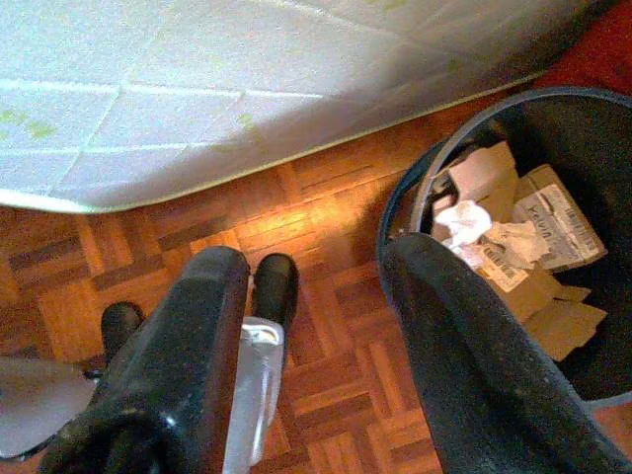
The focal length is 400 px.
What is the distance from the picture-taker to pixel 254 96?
373 millimetres

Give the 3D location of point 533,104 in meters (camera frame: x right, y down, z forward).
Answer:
(0.213, -0.127, 0.384)

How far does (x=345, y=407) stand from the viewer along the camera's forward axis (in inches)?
26.10

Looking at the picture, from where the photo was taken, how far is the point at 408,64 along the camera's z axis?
42.8cm

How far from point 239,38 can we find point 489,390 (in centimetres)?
27.6

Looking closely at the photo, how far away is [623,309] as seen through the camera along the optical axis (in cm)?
43.4

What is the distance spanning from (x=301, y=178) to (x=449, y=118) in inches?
10.21

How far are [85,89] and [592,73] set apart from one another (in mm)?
477

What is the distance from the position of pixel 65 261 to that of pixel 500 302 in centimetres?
72.7

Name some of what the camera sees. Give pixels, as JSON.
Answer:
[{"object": "dark waste bin", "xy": [406, 188]}]

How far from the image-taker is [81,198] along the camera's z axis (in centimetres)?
49.6

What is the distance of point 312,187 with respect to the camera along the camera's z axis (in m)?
0.665

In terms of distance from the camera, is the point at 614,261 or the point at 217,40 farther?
the point at 614,261

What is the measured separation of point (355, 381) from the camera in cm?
66.3

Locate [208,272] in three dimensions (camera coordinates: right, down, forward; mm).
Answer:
(-21, 7, 81)

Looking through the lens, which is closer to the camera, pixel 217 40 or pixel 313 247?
pixel 217 40

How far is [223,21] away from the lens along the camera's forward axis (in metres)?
0.250

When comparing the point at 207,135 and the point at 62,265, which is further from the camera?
the point at 62,265
